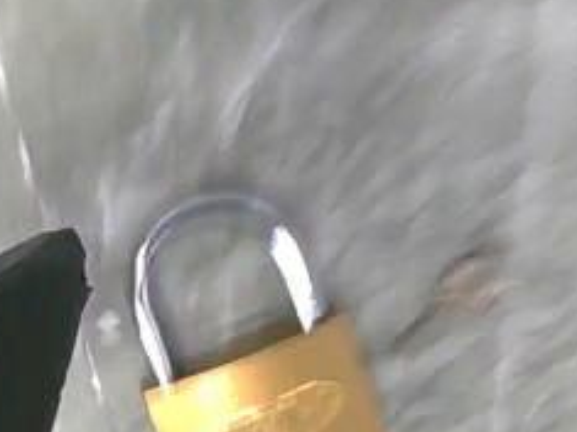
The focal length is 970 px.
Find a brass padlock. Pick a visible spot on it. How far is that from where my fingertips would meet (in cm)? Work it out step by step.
Where the fingertips would meet: at (353, 260), depth: about 14.9 cm
Brass padlock: at (261, 428), depth: about 30.2 cm
Ahead = object depth - fingertip depth = 30.2 - 14.9 = 15.3 cm
Right of the fingertips: about -3.5 cm
Down from the fingertips: about 7.1 cm
Straight-line distance = sqrt(ahead^2 + right^2 + down^2) = sqrt(15.3^2 + (-3.5)^2 + 7.1^2) = 17.2 cm
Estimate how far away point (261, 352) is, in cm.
30.0
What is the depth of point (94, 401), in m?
0.299
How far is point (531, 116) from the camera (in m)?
0.343
